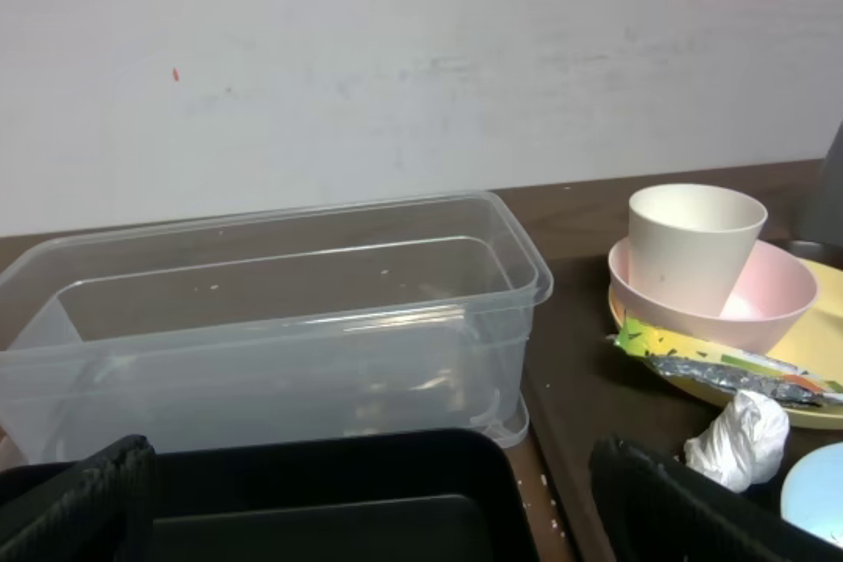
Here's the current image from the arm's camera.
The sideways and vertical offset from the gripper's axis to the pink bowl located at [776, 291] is 26.3 cm to the right and 7.7 cm down.
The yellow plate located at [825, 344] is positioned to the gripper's right.
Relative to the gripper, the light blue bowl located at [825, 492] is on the right.
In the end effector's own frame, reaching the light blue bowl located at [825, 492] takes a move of 20.1 cm to the right, 10.9 cm down and 8.9 cm forward.
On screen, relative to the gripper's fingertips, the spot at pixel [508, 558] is lower.
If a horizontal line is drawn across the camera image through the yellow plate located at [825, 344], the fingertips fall below it.
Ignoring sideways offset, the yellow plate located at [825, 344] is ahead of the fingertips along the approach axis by 20.7 cm.
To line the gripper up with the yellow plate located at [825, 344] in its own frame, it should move 29.6 cm to the right and 10.9 cm down.
